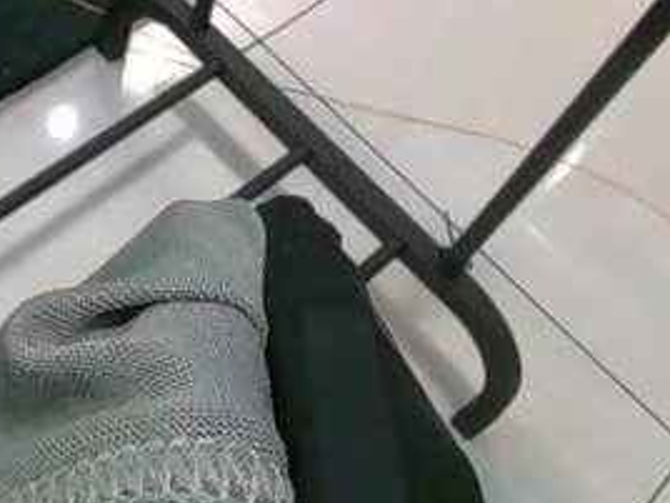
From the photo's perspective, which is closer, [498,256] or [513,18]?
[498,256]

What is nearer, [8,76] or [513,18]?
[8,76]

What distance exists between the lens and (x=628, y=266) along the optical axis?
3.403ft

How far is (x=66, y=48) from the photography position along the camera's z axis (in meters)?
0.92

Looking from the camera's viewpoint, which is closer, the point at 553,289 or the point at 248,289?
the point at 248,289

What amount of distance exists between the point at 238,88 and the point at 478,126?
12.31 inches

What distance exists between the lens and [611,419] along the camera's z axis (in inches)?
37.57

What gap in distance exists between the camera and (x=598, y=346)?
98.5 centimetres

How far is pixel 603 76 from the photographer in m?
0.64

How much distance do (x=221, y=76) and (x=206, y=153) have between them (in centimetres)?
10.9

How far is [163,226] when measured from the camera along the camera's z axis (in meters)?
0.10

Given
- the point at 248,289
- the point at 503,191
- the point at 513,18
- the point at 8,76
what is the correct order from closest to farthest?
the point at 248,289 → the point at 503,191 → the point at 8,76 → the point at 513,18

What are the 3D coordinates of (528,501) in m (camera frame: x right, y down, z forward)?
(0.154, 0.200, 0.895)

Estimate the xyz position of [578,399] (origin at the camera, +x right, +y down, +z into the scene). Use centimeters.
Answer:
(20.9, 12.4, 95.3)

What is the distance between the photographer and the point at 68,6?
3.090 ft

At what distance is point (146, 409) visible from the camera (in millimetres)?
72

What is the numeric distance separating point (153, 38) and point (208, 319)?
925 millimetres

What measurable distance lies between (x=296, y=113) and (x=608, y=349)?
14.69 inches

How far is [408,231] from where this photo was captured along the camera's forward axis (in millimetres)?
815

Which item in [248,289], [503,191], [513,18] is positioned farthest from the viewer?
[513,18]

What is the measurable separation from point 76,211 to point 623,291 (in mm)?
522

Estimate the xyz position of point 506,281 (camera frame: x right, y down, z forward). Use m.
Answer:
(0.156, 0.024, 0.984)
